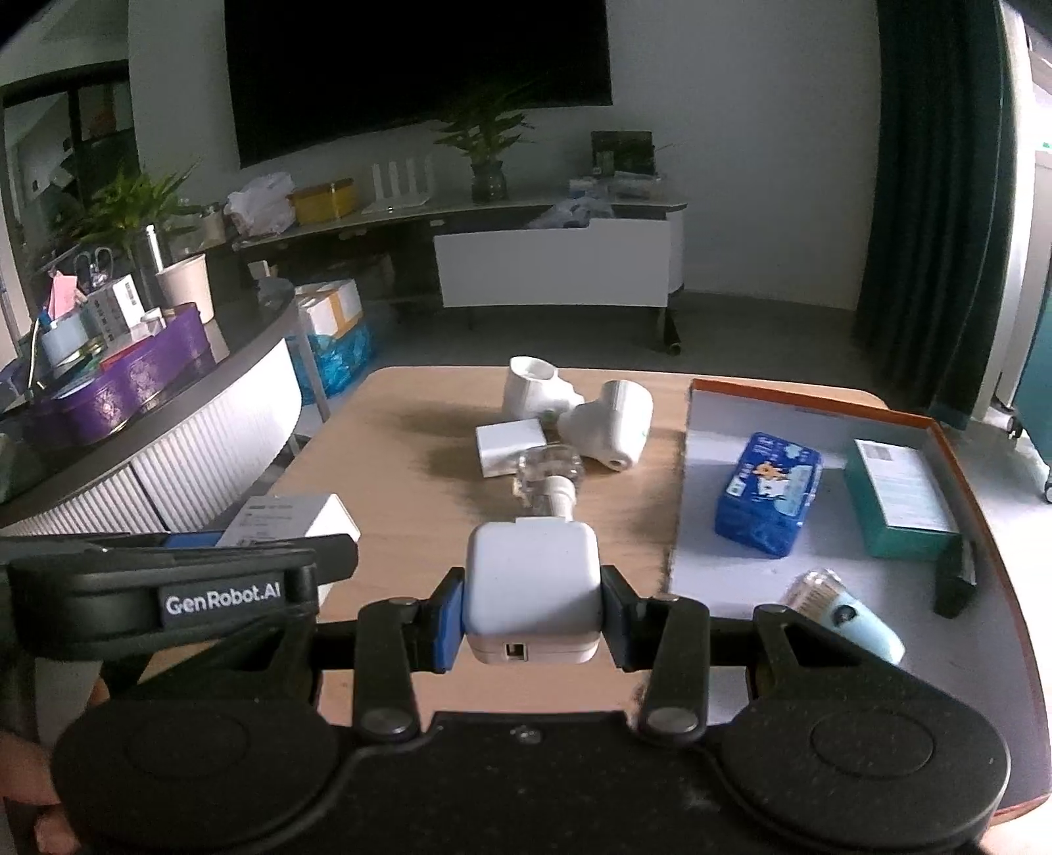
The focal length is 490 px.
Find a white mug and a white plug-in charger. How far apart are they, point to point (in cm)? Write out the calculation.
White mug: pixel (534, 390), depth ≈ 37.6 cm
White plug-in charger: pixel (531, 586), depth ≈ 12.0 cm
Gap across the image ≈ 8.6 cm
Depth gap = 37.6 - 12.0 = 25.6 cm
Total distance = √(gap across the image² + depth gap²) = √(8.6² + 25.6²) = 27.0 cm
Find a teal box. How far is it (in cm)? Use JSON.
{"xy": [900, 506], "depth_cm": 26.2}
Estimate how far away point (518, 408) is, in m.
0.387
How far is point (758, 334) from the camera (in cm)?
142.0
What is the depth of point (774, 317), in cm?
148.0
